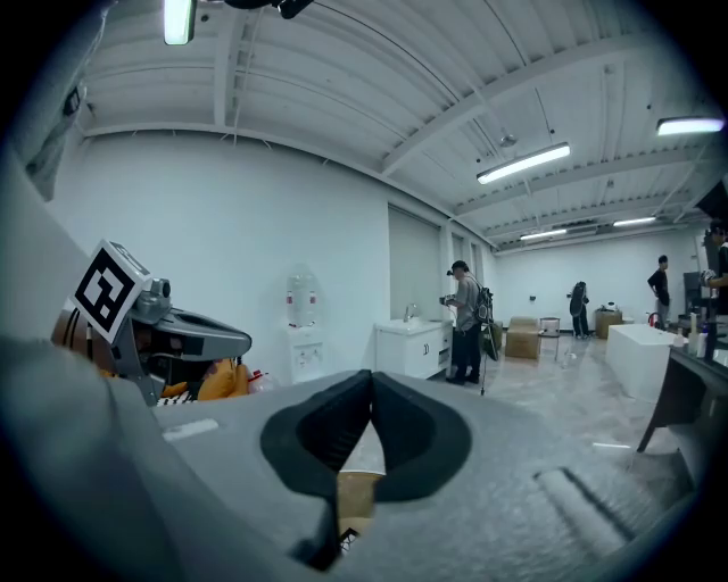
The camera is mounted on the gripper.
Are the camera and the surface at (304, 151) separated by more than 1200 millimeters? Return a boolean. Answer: true
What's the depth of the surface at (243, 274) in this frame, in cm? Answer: The surface at (243, 274) sits about 130.9 centimeters away.
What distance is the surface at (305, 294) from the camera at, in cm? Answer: 139.2 centimeters, roughly.
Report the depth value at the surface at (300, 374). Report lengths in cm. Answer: About 125.8 centimeters from the camera.
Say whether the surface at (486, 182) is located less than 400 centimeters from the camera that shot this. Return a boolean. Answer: true
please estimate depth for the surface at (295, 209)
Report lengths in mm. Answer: It's roughly 1591 millimeters from the lens.
